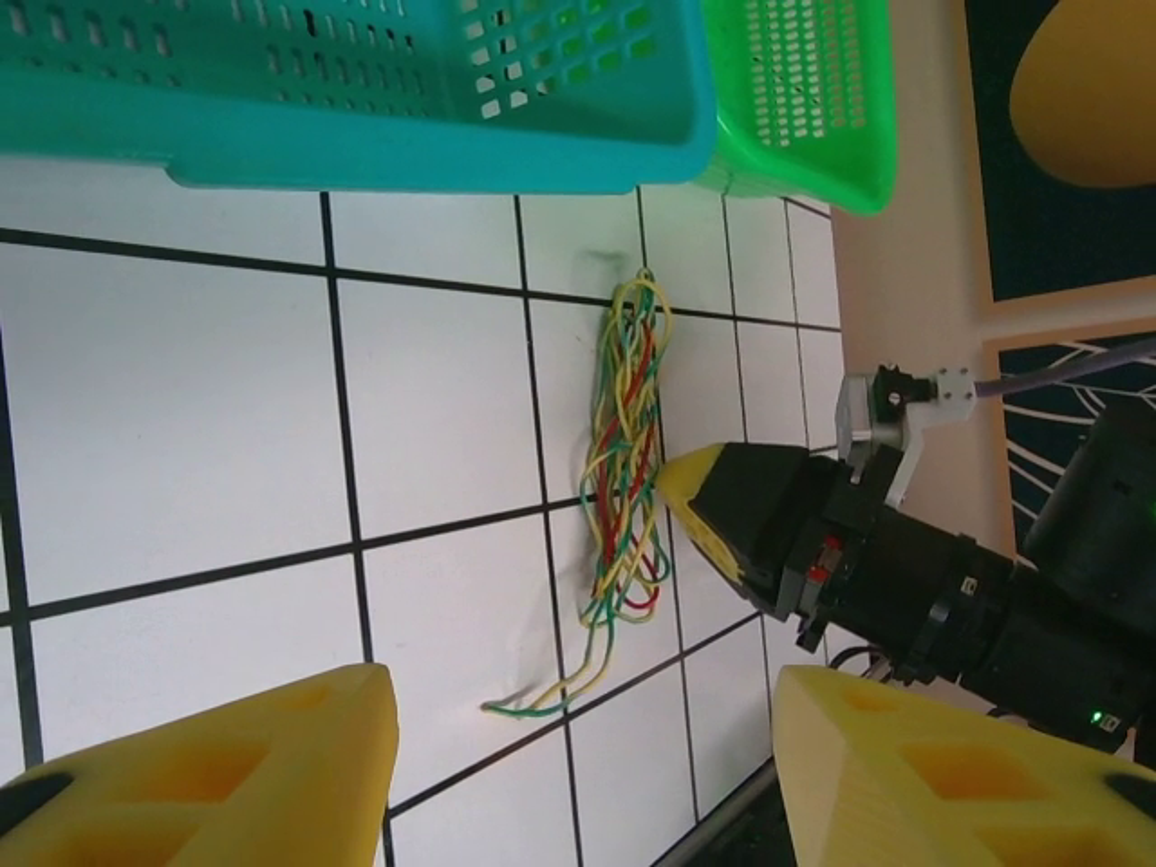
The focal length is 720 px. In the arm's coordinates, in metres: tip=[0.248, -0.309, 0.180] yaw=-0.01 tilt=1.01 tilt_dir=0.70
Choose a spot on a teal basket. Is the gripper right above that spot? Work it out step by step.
Teal basket: pixel (362, 127)
Where the gripper would land: (123, 607)
Error right in the picture ≈ 0.003 m
Error up in the picture ≈ 0.106 m
Picture right, in the arm's axes = (cos(yaw), sin(yaw)) = (cos(-0.01), sin(-0.01)) = (1.000, -0.010)
Picture up, in the arm's axes = (-sin(yaw), cos(yaw)) = (0.010, 1.000)
Move = error right × picture right + error up × picture up = 0.003 × (1.000, -0.010) + 0.106 × (0.010, 1.000) = (0.004, 0.106) m
Target = tip + move = (0.248, -0.309) + (0.004, 0.106) = (0.252, -0.203) m
Distance to move = √(0.004² + 0.106²) = 0.106 m
Lined up (within 0.02 m)? 0.106 ≥ 0.02, so no
